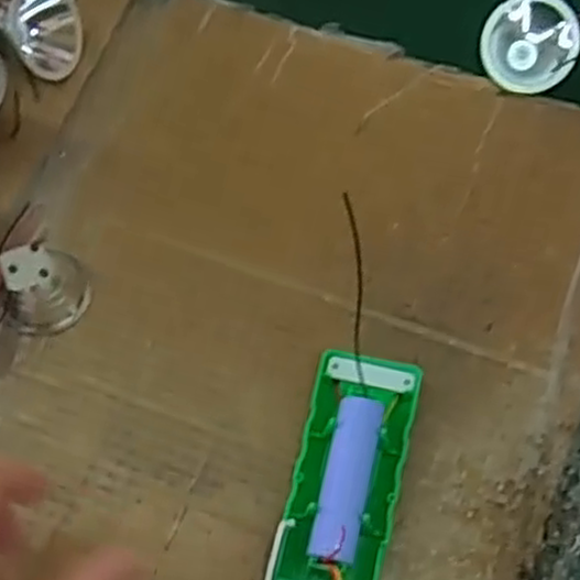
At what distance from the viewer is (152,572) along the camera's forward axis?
0.322 meters

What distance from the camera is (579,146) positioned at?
38.5 cm

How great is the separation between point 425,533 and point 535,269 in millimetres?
126

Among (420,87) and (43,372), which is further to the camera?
(420,87)

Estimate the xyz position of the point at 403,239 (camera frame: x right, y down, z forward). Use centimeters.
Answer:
(5.1, -2.1, 37.7)

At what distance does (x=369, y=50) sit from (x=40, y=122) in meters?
0.159

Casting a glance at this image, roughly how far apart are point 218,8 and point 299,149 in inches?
3.40

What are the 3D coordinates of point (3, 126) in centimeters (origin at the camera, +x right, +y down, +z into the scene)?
(-13.5, -7.5, 40.0)

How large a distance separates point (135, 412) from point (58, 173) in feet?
0.401

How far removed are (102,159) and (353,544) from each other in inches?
8.56

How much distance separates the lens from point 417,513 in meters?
0.327

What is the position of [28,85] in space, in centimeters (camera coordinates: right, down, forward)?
(-12.5, -9.5, 40.7)

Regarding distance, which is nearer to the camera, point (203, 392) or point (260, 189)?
point (203, 392)

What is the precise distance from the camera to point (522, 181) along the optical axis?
1.251 feet

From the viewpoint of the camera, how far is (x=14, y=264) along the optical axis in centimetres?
35.2

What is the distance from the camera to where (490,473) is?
0.332 m

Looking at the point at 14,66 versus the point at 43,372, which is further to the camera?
the point at 14,66

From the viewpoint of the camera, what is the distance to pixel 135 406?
1.149ft

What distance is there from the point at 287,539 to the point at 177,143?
198 millimetres

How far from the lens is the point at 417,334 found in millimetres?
359

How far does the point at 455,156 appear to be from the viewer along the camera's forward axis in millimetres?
389
